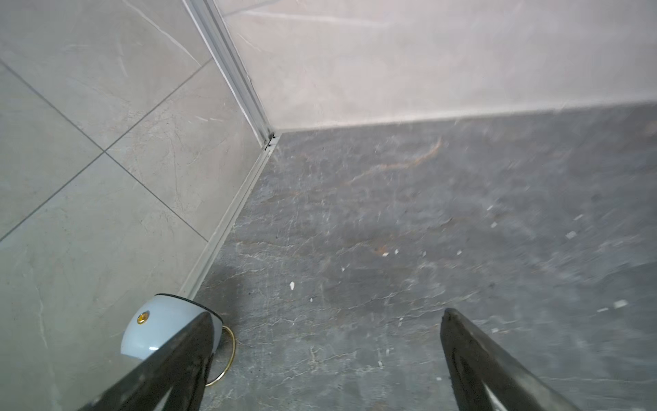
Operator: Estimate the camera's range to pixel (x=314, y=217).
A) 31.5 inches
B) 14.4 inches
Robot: B)
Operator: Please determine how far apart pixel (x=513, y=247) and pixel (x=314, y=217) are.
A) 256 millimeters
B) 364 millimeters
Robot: A)
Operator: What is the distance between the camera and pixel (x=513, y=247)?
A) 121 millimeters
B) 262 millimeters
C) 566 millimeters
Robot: B)
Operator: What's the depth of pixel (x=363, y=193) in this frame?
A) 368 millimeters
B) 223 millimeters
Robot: A)
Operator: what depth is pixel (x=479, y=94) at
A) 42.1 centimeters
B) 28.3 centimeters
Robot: A)
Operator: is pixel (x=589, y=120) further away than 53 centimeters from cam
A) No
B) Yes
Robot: A)
